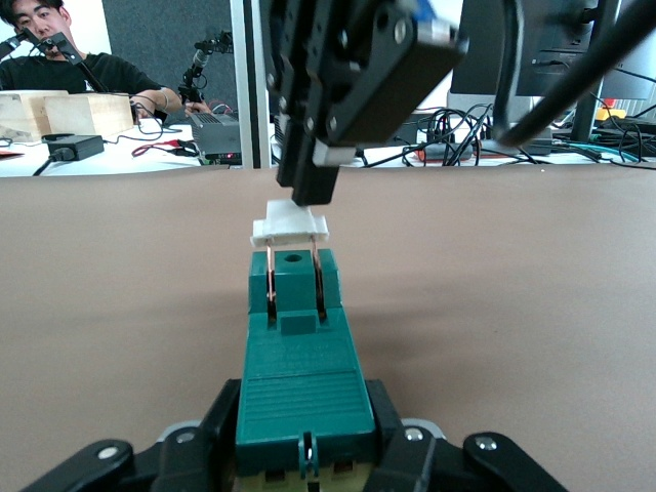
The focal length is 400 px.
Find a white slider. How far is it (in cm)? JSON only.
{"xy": [290, 224], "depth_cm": 19.6}
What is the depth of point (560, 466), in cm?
13.8
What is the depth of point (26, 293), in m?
0.245
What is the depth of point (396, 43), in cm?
12.5
